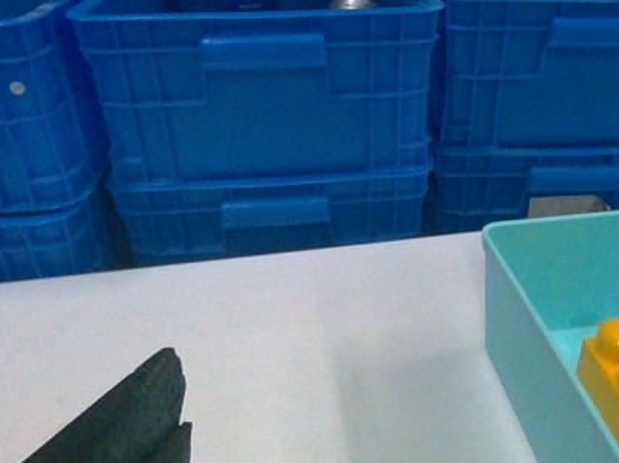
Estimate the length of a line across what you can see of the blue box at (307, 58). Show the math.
True size ≈ 29.0 cm
Edges: (94, 70), (429, 52)
Size in pixels = √((429 − 94)² + (70 − 52)²) = 335 px
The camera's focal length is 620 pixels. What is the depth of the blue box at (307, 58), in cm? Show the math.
Depth = focal length × true size / size in pixels = 620 × 29.0 / 335 = 53.7 cm
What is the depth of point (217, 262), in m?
0.563
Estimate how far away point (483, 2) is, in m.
0.579
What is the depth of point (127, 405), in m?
0.083
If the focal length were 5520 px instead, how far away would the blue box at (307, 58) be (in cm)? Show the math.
Depth = focal length × true size / size in pixels = 5520 × 29.0 / 335 = 477.9 cm
